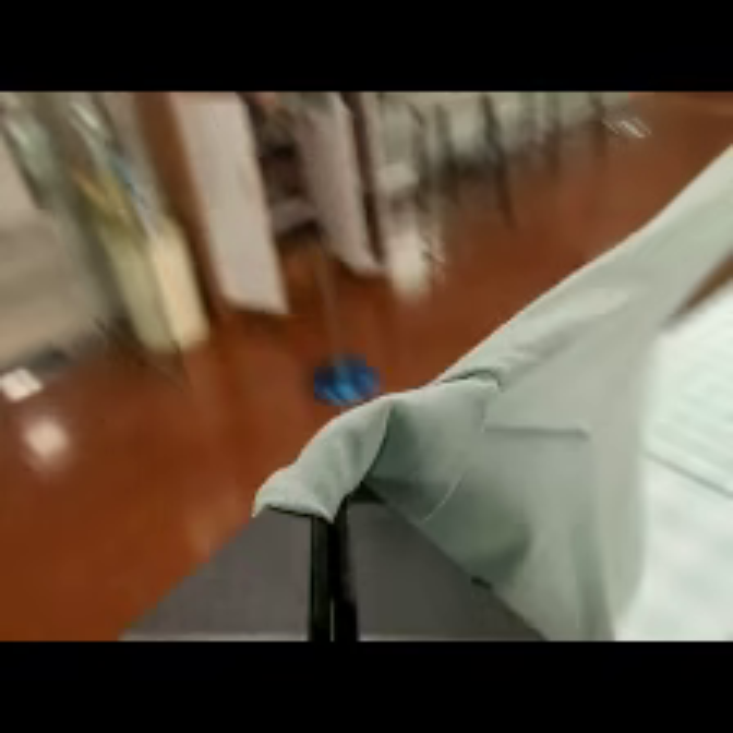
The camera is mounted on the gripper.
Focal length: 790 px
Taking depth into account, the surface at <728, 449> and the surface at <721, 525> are 17 centimeters apart.
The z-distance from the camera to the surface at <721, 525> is 99 centimeters.
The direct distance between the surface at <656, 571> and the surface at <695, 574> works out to 4 centimeters.
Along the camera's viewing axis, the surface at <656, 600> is 91 centimeters out.
